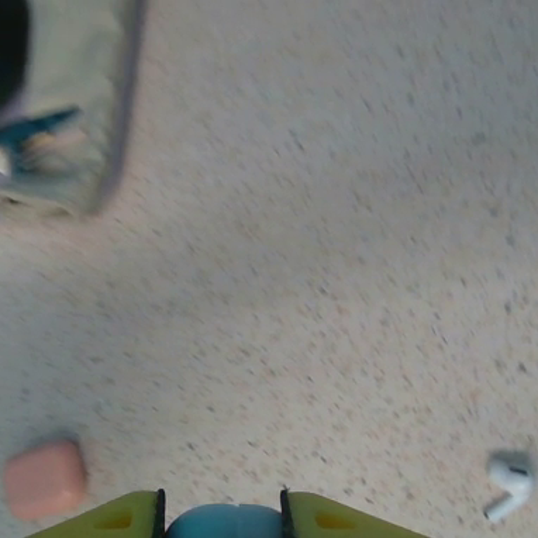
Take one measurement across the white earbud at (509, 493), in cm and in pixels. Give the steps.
Real size ≈ 2.6 cm
Endpoints: (508, 513), (512, 458)
Apparent size = √((512 − 508)² + (513 − 458)²) = 55 px
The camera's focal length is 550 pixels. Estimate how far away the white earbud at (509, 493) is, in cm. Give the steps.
Depth = focal length × real size ÷ apparent size = 550 × 2.6 ÷ 55 = 26.0 cm
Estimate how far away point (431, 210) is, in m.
0.309
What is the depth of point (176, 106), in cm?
38.9
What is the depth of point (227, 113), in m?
0.372
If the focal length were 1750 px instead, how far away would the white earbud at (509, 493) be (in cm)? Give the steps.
Depth = focal length × real size ÷ apparent size = 1750 × 2.6 ÷ 55 = 82.7 cm
